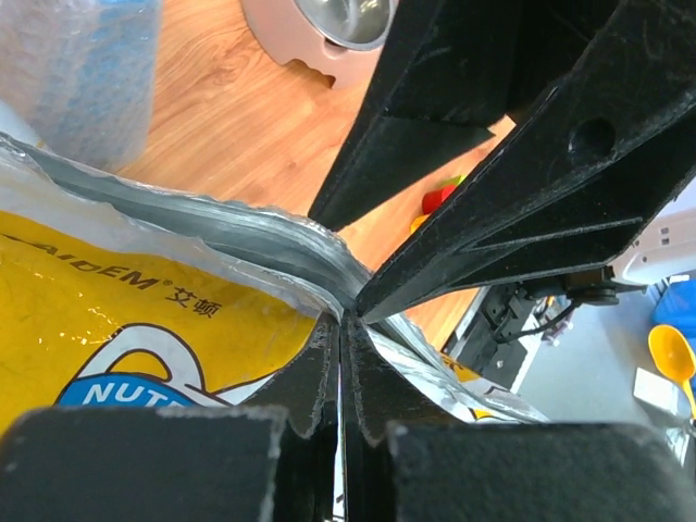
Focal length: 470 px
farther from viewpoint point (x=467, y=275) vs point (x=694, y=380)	point (x=694, y=380)
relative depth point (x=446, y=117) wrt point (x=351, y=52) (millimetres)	-305
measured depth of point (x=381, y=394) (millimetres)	84
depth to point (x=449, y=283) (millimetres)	138
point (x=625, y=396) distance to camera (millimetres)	756
